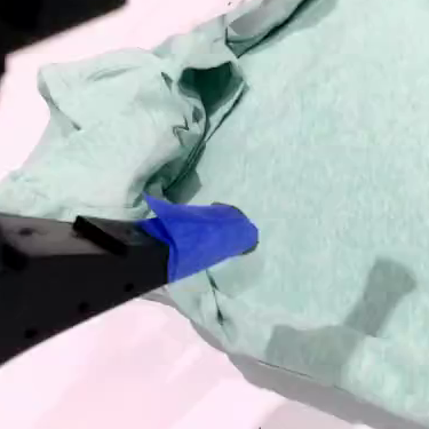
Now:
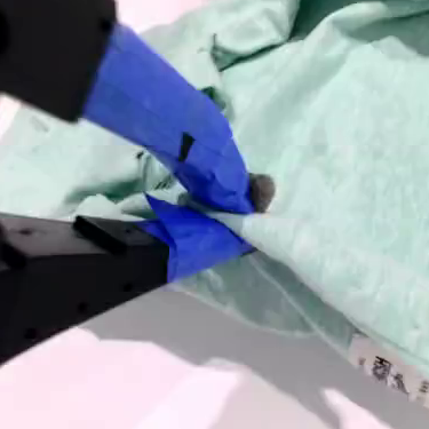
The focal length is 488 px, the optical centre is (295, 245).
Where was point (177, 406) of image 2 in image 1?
[256, 388]
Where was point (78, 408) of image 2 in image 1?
[148, 399]
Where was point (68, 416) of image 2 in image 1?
[137, 408]
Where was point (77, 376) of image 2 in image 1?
[146, 368]
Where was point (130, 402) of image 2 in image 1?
[205, 388]
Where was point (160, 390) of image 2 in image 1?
[237, 374]
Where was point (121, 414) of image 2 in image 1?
[196, 401]
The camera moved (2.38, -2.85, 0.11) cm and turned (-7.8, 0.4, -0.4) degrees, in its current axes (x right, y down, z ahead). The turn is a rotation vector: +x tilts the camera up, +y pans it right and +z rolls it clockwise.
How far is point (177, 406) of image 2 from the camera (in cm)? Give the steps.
In image 1: (256, 388)
Lens distortion: too large to triangulate
Estimated depth ≈ 15.7 cm
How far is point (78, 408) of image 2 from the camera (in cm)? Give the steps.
In image 1: (148, 399)
Lens distortion: too large to triangulate
Estimated depth ≈ 17.4 cm
